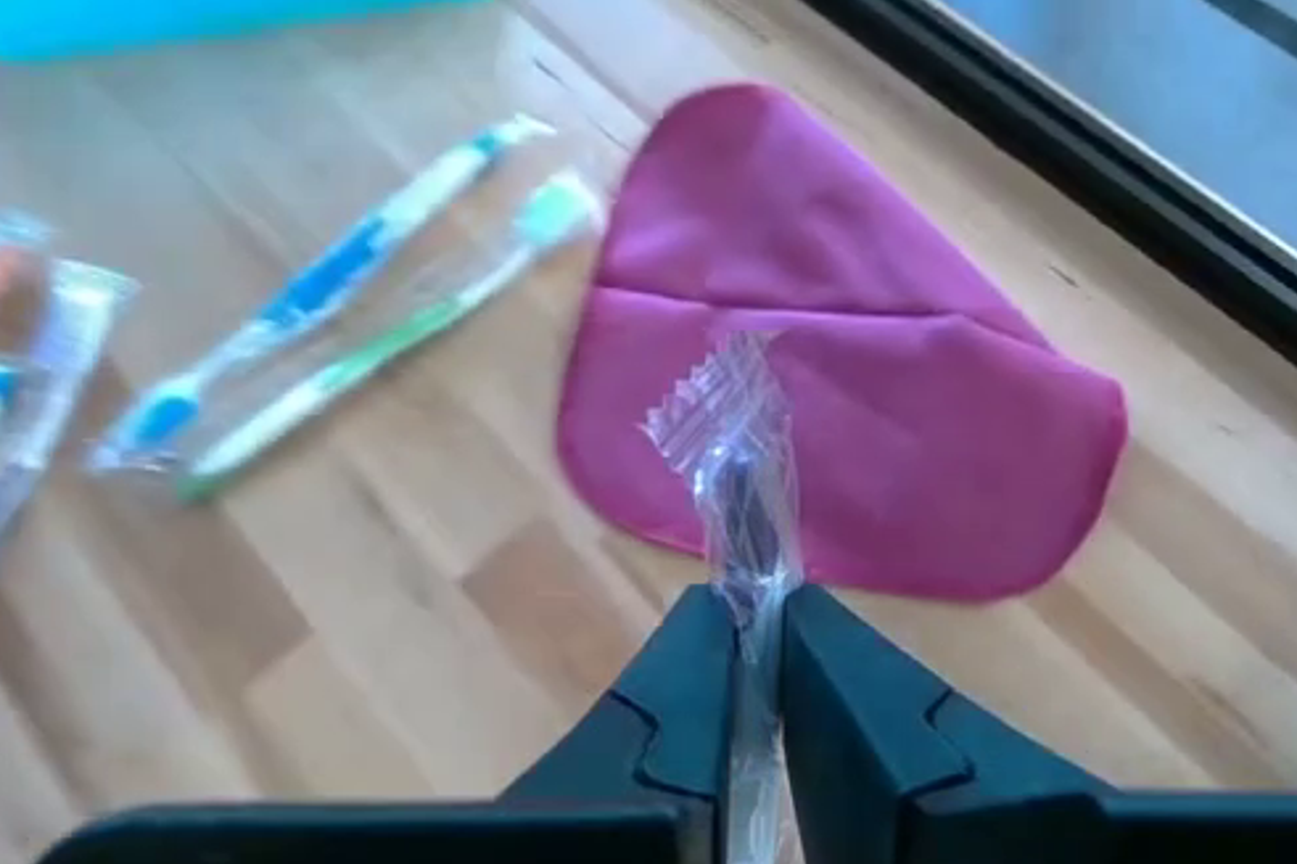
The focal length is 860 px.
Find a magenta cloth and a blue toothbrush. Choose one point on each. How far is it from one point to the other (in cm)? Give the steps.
Magenta cloth: at (960, 432), depth ≈ 28.7 cm
Blue toothbrush: at (320, 291), depth ≈ 32.9 cm
Difference in the image plane ≈ 23.9 cm
Depth difference = 32.9 - 28.7 = 4.2 cm
Distance = √(difference in the image plane² + depth difference²) = √(23.9² + 4.2²) = 24.3 cm
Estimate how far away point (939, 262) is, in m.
0.305
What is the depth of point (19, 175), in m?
0.355
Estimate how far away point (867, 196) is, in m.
0.319
